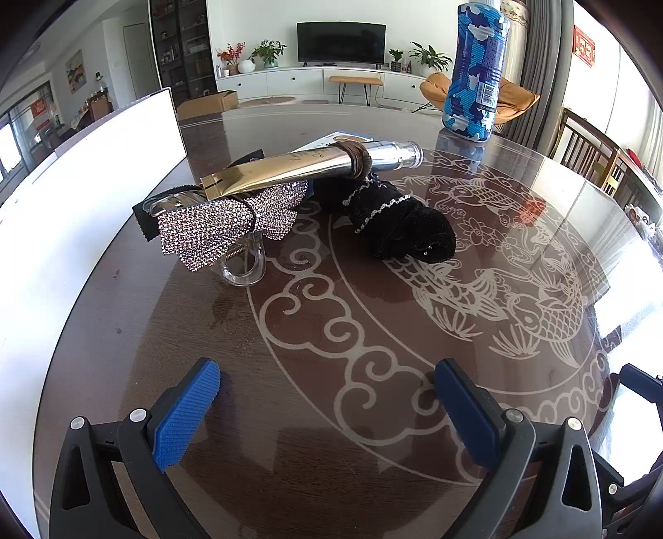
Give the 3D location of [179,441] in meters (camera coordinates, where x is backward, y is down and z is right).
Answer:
(-0.066, 0.053, -0.050)

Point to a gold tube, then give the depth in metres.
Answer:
(290, 168), 0.113 metres

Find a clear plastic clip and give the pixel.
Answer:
[245, 265]

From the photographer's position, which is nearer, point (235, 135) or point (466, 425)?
point (466, 425)

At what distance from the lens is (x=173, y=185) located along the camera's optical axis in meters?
0.220

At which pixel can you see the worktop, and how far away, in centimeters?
[290,415], 10.2 centimeters

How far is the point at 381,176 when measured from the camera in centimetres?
21.4

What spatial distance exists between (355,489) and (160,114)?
0.352m

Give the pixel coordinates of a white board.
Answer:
(62, 199)

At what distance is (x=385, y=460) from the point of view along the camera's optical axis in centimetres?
8.9

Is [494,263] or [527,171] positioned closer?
[494,263]

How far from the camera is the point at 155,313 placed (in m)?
0.131

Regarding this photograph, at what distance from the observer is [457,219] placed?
0.180 m

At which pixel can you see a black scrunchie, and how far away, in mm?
(402,226), 124 mm

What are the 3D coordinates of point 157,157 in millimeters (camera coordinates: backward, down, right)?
(-209, -143, -183)

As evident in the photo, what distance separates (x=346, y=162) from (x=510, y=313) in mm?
134

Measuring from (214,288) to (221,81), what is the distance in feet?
10.070

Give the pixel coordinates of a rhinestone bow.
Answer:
(224, 226)

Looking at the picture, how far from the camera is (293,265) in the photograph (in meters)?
0.151

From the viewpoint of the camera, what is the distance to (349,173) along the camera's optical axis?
128 millimetres

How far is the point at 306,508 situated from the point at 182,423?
0.061 meters

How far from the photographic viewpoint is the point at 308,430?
9.8 cm
